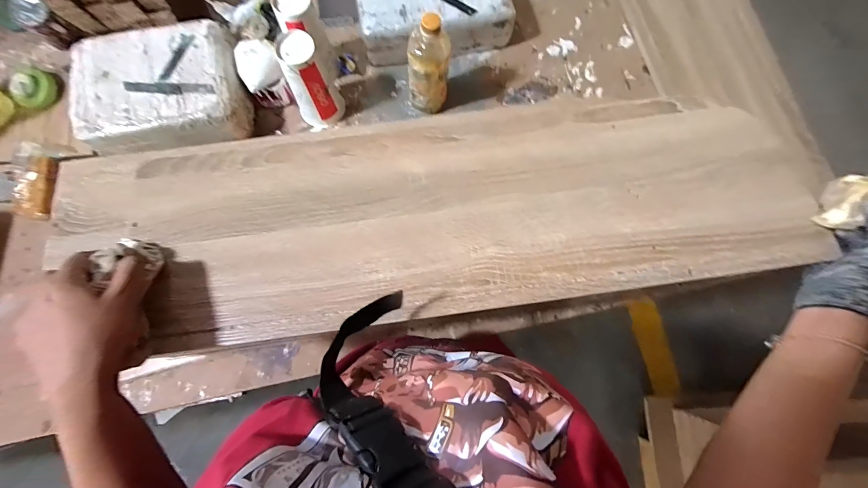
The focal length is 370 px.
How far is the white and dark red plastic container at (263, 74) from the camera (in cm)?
68.3
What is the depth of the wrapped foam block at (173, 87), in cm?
66.4
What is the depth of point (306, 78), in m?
0.607
